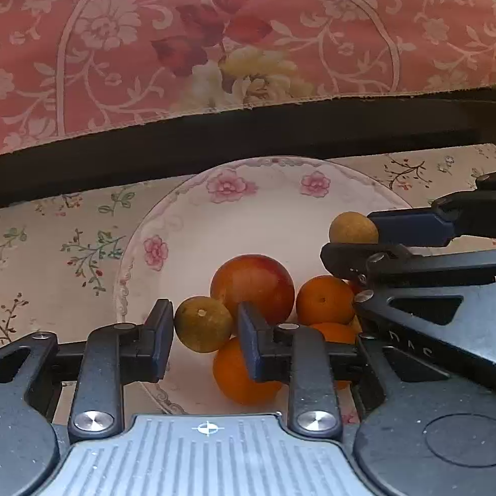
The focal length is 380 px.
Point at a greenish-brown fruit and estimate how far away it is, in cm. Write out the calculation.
Pixel: (204, 324)
Edge pixels: (181, 302), (223, 344)
Span in pixels = √((223 − 181)² + (344 − 302)²) = 59 px
Real span ≈ 2.4 cm
Distance from the camera = focal length × real span ÷ span in pixels = 380 × 2.4 ÷ 59 = 15.5 cm
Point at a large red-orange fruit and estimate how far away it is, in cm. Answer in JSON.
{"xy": [253, 288], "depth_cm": 17.4}
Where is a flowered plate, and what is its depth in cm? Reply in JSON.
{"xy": [259, 205], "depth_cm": 24.4}
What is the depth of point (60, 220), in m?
0.27
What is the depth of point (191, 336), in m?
0.14
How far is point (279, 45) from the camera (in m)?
0.23
